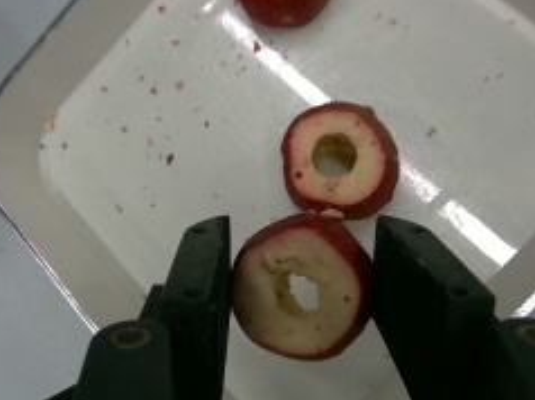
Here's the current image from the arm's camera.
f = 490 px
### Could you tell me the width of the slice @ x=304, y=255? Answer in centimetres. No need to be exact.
2cm

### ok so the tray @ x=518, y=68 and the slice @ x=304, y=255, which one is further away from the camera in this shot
the tray

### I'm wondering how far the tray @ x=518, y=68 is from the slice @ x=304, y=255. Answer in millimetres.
89mm

